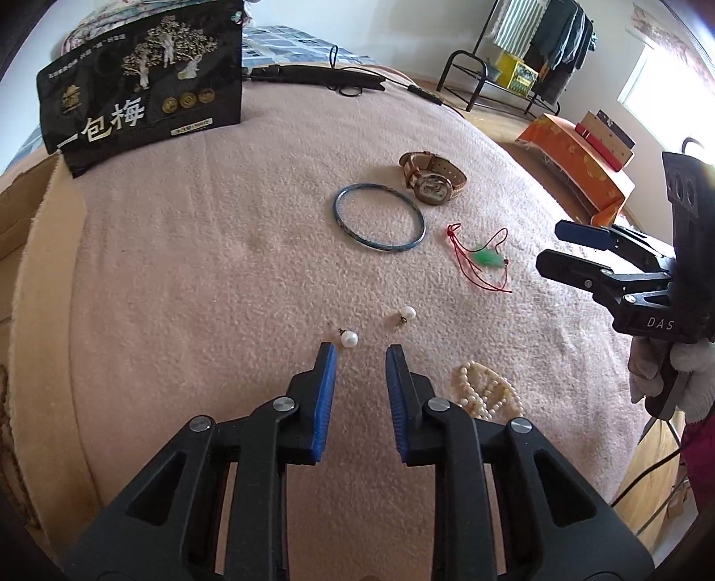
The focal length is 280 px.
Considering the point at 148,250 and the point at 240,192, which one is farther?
the point at 240,192

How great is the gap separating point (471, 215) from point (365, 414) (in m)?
0.19

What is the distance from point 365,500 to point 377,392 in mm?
58

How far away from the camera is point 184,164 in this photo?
191 millimetres

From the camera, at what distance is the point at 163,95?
169mm

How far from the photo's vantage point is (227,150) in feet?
0.69

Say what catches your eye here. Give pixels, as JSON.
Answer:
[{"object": "pearl bracelet", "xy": [486, 395]}]

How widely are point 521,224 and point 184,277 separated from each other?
300 millimetres

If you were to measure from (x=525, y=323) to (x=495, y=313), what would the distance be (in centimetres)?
3.1

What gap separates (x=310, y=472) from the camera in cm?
10.5

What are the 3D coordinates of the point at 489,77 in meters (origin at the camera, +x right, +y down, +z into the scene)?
(0.899, -1.406, 1.352)

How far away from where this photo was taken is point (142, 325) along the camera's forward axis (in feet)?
0.39

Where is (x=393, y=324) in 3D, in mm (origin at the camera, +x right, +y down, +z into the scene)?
(20, 24, 156)

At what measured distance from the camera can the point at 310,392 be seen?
0.278 ft

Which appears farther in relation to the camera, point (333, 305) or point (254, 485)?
point (333, 305)

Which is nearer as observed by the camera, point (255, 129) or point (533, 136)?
point (255, 129)

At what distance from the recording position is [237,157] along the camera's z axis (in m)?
0.21

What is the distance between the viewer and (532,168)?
1.18 metres
